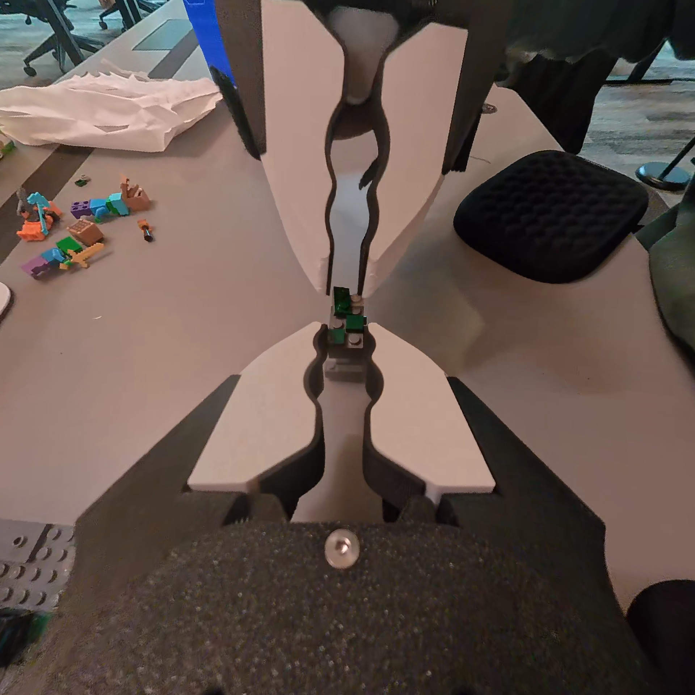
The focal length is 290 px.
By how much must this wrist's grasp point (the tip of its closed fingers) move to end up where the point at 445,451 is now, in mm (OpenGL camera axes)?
(25, -34, 73)

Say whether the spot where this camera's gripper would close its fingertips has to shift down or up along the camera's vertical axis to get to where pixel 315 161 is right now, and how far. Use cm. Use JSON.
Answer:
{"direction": "up", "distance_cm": 5.7}

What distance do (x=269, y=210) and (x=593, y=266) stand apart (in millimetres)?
292

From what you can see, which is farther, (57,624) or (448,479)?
(448,479)

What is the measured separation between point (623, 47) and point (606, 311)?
178 millimetres

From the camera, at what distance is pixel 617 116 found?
6.688 feet

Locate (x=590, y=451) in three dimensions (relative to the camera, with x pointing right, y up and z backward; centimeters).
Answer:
(14.2, -6.0, -17.0)

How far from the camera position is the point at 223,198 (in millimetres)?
303

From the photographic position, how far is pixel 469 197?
10.69 inches

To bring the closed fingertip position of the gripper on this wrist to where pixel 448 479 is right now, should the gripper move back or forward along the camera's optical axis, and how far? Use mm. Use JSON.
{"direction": "back", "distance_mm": 79}

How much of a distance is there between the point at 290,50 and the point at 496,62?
0.068 metres

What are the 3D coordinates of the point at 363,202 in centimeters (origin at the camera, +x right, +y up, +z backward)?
(1.7, 14.9, -29.9)

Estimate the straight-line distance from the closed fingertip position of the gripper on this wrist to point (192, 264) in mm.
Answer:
183

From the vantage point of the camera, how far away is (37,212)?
0.891 ft

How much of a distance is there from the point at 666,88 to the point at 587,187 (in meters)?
3.553

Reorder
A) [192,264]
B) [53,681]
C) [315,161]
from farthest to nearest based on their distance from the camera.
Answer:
1. [192,264]
2. [315,161]
3. [53,681]

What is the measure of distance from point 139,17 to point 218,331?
4.445 meters

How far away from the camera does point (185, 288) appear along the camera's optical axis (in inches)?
9.37

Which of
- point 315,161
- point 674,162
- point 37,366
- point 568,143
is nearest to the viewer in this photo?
point 315,161

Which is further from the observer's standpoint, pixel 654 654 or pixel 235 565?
pixel 654 654

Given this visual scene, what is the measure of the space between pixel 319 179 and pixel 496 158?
340 mm

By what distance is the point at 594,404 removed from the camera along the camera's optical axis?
185 millimetres

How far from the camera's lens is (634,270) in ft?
0.803

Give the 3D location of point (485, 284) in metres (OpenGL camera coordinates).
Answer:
(0.113, 0.051, -0.238)

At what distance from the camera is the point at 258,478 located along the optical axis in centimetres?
6.3

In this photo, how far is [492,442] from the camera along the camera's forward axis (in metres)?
0.073

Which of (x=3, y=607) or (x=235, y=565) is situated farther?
(x=3, y=607)
